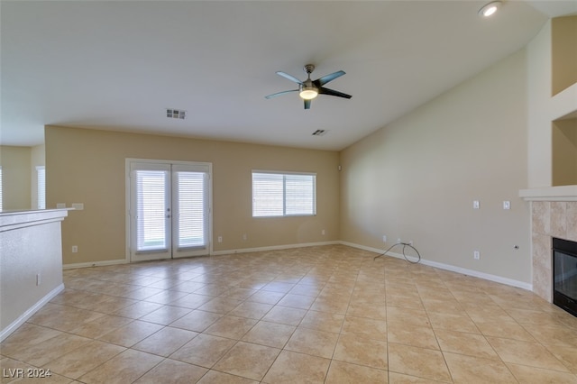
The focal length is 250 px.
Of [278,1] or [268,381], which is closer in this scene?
[268,381]

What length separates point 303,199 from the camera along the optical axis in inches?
279

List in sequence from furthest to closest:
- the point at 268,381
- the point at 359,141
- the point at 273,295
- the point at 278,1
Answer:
the point at 359,141
the point at 273,295
the point at 278,1
the point at 268,381

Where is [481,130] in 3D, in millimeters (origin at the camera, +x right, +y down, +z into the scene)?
(3168, -1012, 4156)

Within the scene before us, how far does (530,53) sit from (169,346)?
5.71 metres

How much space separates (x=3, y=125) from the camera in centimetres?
467

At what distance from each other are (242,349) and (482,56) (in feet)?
16.3

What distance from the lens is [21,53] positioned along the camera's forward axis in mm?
2871

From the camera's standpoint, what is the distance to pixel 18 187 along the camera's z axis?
236 inches

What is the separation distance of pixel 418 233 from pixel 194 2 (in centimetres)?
522

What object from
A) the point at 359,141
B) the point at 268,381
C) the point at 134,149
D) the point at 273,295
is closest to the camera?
the point at 268,381

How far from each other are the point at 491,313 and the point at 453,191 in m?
2.27

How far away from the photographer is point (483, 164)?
13.6 ft

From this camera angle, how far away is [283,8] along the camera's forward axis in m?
2.61

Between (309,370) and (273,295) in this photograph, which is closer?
(309,370)

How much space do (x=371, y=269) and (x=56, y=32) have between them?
5.42 meters

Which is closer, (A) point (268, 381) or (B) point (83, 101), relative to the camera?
(A) point (268, 381)

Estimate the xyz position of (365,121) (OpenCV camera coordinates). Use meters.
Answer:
(1.71, -1.57, 5.63)

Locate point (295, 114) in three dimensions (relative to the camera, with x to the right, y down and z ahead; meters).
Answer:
(0.14, -1.55, 5.09)

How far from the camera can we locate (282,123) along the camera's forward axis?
5379 mm

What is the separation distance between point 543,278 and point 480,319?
1426 mm

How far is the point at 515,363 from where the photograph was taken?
6.60 feet

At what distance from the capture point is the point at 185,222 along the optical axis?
5652 millimetres
